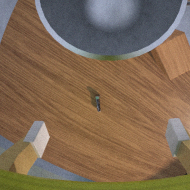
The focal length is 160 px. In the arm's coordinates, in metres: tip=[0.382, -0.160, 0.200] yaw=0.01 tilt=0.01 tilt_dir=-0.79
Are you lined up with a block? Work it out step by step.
Block: at (174, 55)
Where the gripper would land: (108, 72)
Error right in the picture ≈ 0.066 m
Error up in the picture ≈ 0.038 m
Picture right, in the arm's axes = (cos(yaw), sin(yaw)) = (cos(0.01), sin(0.01)) = (1.000, 0.010)
Picture up, in the arm's axes = (-sin(yaw), cos(yaw)) = (-0.010, 1.000)
Move = error right · picture right + error up · picture up = 0.066 · (1.000, 0.010) + 0.038 · (-0.010, 1.000) = (0.066, 0.039) m
Target = tip + move = (0.382, -0.160) + (0.066, 0.039) = (0.448, -0.121) m
Length of the move = √(0.066² + 0.039²) = 0.077 m
Lined up (within 0.02 m)? 0.077 ≥ 0.02, so no
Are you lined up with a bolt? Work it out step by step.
Bolt: at (97, 101)
Where the gripper would land: (108, 72)
Error right in the picture ≈ -0.017 m
Error up in the picture ≈ -0.041 m
Picture right, in the arm's axes = (cos(yaw), sin(yaw)) = (cos(0.01), sin(0.01)) = (1.000, 0.010)
Picture up, in the arm's axes = (-sin(yaw), cos(yaw)) = (-0.010, 1.000)
Move = error right · picture right + error up · picture up = -0.017 · (1.000, 0.010) + (-0.041) · (-0.010, 1.000) = (-0.017, -0.041) m
Target = tip + move = (0.382, -0.160) + (-0.017, -0.041) = (0.365, -0.201) m
Length of the move = √((-0.017)² + (-0.041)²) = 0.044 m
Lined up (within 0.02 m)? 0.044 ≥ 0.02, so no
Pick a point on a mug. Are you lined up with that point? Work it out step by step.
Mug: at (112, 21)
Where the gripper would land: (108, 72)
Error right in the picture ≈ 0.007 m
Error up in the picture ≈ 0.067 m
Picture right, in the arm's axes = (cos(yaw), sin(yaw)) = (cos(0.01), sin(0.01)) = (1.000, 0.010)
Picture up, in the arm's axes = (-sin(yaw), cos(yaw)) = (-0.010, 1.000)
Move = error right · picture right + error up · picture up = 0.007 · (1.000, 0.010) + 0.067 · (-0.010, 1.000) = (0.006, 0.067) m
Target = tip + move = (0.382, -0.160) + (0.006, 0.067) = (0.388, -0.093) m
Length of the move = √(0.006² + 0.067²) = 0.067 m
Lined up (within 0.02 m)? 0.067 ≥ 0.02, so no
